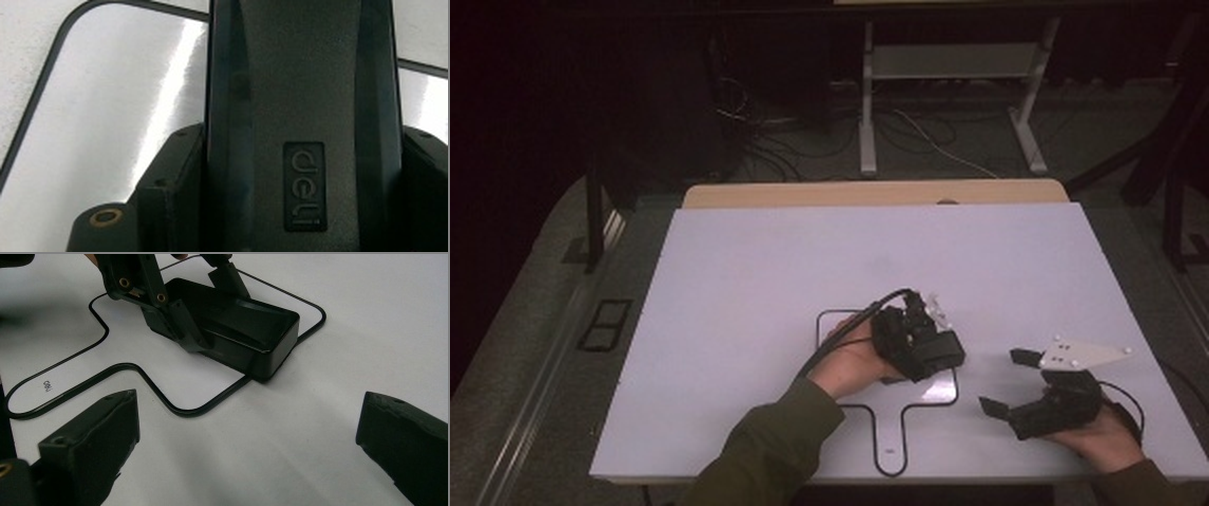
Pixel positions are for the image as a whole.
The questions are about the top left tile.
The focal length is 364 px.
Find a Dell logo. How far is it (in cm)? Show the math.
Pixel: (305, 189)
Edge pixels: (303, 142), (305, 230)
Apparent span = √((305 - 303)² + (230 - 142)²) = 88 px
Physical span ≈ 1.9 cm
Distance = focal length × physical span / apparent span = 364 × 1.9 / 88 = 7.9 cm
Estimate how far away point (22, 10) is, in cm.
14.0
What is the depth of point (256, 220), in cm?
7.7
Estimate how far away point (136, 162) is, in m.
0.122
